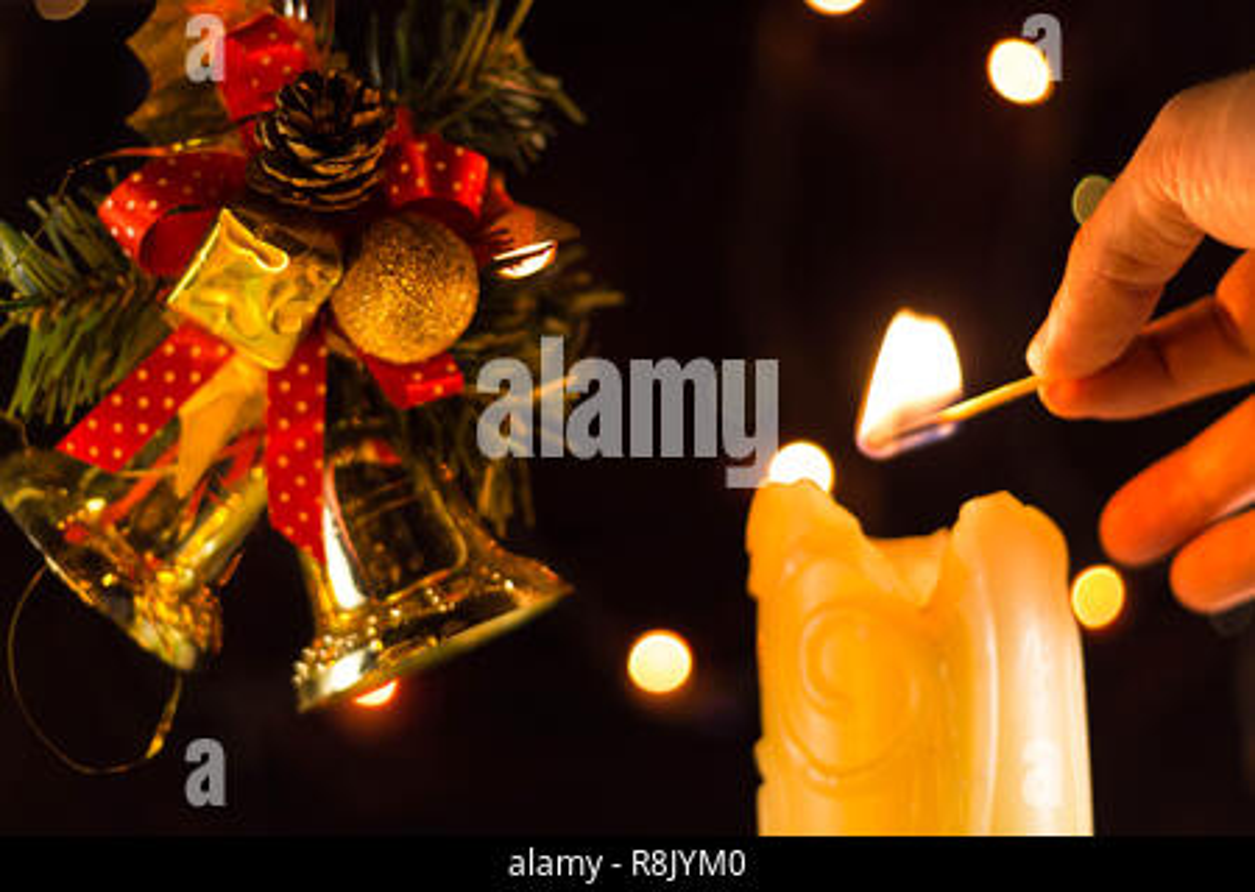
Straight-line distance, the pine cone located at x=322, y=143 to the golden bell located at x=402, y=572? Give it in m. 0.095 metres
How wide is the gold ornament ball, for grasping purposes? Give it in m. Something like 0.030 metres.
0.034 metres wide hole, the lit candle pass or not no
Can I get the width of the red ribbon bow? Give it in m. I'd put it at 0.081 metres.
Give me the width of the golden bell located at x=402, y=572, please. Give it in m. 0.058 metres, roughly.
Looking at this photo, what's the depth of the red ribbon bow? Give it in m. Depth: 0.410 metres.
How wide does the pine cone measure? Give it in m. 0.029 metres
